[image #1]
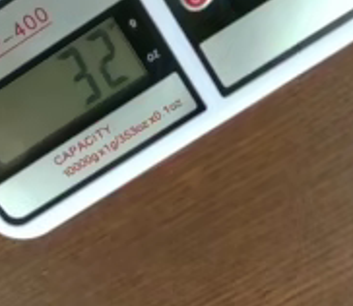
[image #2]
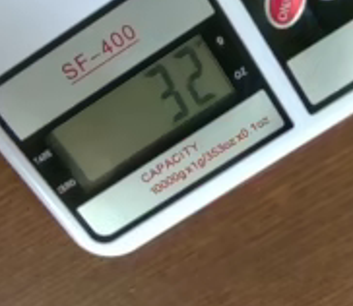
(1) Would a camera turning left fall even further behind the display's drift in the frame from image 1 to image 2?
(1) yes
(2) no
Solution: 1
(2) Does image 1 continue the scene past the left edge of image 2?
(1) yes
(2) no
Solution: 2
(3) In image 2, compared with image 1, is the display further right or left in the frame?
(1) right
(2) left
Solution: 1
